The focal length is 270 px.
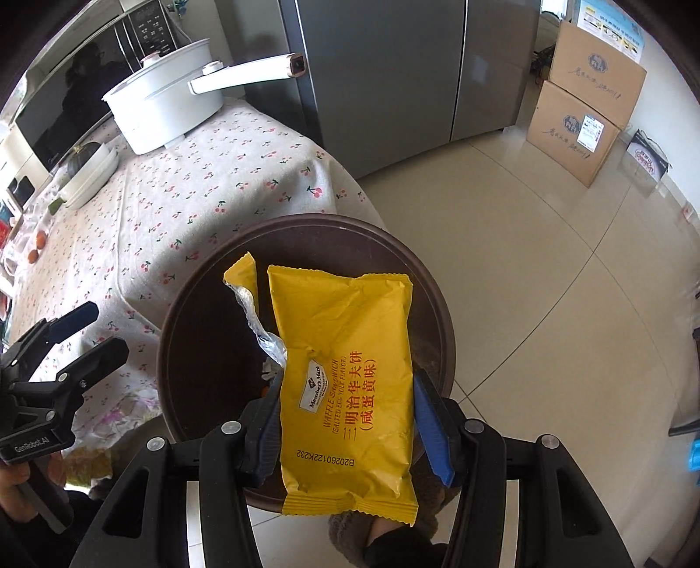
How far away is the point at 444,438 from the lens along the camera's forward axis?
7.0 cm

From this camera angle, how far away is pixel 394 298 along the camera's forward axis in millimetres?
125

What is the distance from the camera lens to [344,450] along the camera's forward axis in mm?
95

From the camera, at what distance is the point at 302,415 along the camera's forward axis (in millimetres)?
99

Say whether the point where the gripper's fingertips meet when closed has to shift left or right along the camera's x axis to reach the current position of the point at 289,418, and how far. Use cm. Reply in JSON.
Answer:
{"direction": "left", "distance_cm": 2.5}

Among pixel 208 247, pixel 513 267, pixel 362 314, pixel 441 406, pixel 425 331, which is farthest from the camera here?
pixel 513 267

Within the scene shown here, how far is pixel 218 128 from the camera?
0.334m

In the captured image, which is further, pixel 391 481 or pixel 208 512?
pixel 391 481

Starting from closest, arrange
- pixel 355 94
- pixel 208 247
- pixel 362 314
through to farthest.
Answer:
1. pixel 362 314
2. pixel 208 247
3. pixel 355 94

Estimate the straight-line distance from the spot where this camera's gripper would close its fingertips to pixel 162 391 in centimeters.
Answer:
18.0

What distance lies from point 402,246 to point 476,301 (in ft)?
1.149

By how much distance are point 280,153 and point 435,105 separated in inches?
19.95

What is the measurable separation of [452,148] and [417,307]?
744 millimetres

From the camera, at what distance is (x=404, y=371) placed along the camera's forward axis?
10.7 cm

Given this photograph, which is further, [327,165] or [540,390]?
[540,390]

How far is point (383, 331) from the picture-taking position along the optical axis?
0.118 metres

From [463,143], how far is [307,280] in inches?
34.78

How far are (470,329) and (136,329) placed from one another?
0.532m

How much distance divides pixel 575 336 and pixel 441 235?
39.7 cm

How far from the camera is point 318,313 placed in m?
0.120

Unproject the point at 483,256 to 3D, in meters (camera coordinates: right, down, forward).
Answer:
(0.293, -0.113, 0.540)

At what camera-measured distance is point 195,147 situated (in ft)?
1.031

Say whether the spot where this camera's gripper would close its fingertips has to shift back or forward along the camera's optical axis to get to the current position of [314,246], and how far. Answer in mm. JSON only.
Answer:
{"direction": "forward", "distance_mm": 135}

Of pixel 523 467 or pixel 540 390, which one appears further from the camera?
pixel 540 390

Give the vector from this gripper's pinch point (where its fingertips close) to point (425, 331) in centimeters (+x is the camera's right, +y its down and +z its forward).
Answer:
(5.9, -1.7, 8.5)

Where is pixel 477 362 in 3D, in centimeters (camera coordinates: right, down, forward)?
(23.4, 10.2, 45.4)

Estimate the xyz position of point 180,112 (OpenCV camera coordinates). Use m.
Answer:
(-0.297, -0.338, 0.300)
